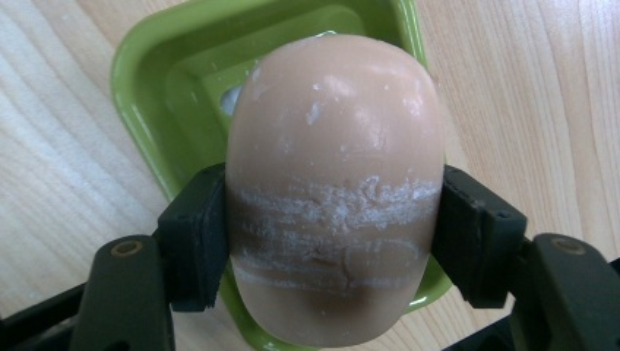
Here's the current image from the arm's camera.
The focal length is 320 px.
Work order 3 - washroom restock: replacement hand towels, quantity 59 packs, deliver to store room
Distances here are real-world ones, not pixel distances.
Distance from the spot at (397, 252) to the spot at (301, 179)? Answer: 30 millimeters
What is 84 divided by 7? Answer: 12
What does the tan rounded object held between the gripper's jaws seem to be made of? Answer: It seems to be made of soap, with whitish residue on its surface.
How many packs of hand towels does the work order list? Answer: 59 packs
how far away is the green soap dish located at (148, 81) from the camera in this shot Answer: 93 millimeters
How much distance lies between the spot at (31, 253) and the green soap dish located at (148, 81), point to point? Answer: 100 millimeters
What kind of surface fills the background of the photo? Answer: It is a light surface with a wood-grain look.
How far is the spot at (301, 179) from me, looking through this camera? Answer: 70 millimeters
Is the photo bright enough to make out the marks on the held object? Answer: Yes, the lighting is bright enough to show the whitish marks clearly.
